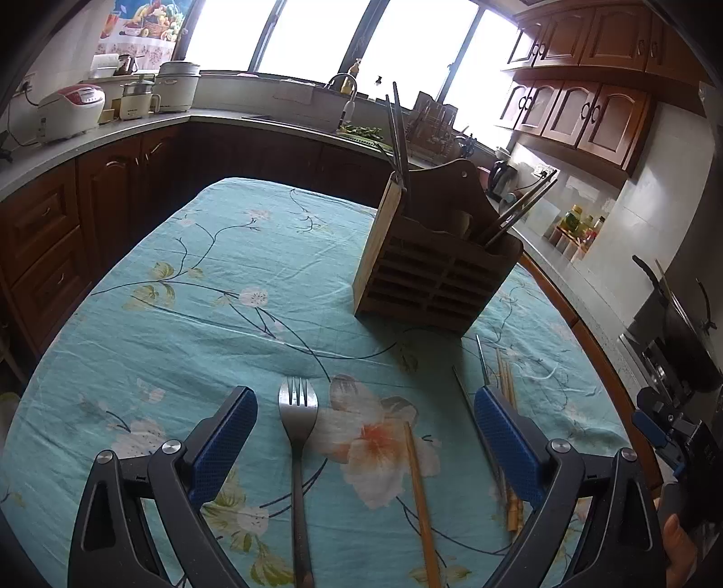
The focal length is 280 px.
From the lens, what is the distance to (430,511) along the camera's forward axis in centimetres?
15.8

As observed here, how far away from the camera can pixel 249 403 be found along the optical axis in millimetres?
102

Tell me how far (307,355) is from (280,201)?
33.9 cm

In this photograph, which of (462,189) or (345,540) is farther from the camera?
(462,189)

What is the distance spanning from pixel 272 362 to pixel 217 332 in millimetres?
56

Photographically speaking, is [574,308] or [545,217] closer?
[574,308]

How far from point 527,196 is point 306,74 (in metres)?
1.900

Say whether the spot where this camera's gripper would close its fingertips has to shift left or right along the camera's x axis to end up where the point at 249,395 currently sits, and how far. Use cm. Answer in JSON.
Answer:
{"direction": "left", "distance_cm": 4.7}

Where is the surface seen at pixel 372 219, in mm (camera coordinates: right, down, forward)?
(12, -174, 517)

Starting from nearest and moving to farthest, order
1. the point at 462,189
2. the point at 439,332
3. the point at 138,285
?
1. the point at 138,285
2. the point at 462,189
3. the point at 439,332

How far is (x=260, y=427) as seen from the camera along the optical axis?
17.0cm

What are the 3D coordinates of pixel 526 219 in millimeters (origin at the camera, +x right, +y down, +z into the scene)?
(739, -416, 1080)

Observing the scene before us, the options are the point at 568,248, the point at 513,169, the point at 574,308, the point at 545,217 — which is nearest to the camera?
the point at 574,308

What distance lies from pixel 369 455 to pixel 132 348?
20.6 cm

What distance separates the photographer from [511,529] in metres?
0.148

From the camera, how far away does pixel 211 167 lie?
1.071 meters

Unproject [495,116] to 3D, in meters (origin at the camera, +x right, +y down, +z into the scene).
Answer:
(0.907, -1.356, 1.439)

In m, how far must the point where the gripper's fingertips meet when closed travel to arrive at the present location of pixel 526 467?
0.083

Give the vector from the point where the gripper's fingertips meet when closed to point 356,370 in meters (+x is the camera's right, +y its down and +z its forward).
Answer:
(-0.008, 0.018, 0.108)

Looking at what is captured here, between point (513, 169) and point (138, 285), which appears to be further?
point (513, 169)

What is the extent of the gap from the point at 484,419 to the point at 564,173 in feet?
5.762

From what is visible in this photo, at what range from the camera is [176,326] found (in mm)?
199

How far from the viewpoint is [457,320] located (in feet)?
1.028

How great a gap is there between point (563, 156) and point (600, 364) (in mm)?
1314

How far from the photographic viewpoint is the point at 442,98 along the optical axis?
1.472 m

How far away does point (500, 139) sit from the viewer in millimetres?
1633

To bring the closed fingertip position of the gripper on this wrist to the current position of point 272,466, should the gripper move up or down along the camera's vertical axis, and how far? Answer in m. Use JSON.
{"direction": "down", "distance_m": 0.066}
